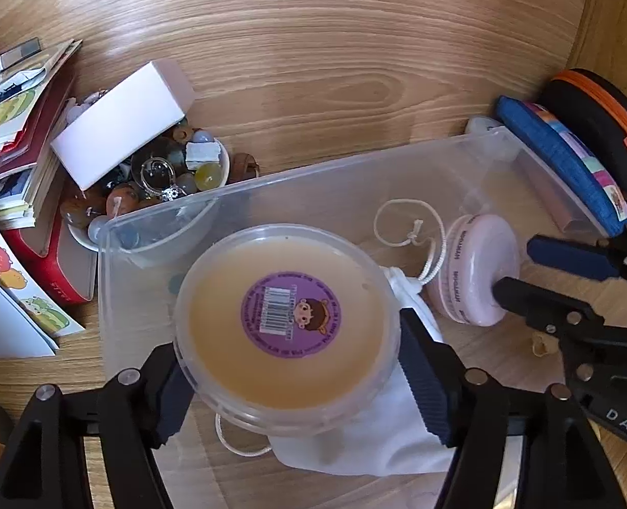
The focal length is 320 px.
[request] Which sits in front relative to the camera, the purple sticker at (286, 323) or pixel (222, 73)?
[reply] The purple sticker at (286, 323).
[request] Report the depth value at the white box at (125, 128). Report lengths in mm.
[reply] About 121 millimetres.
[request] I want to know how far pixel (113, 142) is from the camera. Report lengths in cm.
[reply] About 12.3 centimetres.
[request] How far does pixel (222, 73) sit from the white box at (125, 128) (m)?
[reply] About 0.091 metres.
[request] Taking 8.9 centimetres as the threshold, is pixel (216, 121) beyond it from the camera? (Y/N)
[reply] Y.
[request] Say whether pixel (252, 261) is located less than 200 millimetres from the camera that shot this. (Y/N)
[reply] Y.
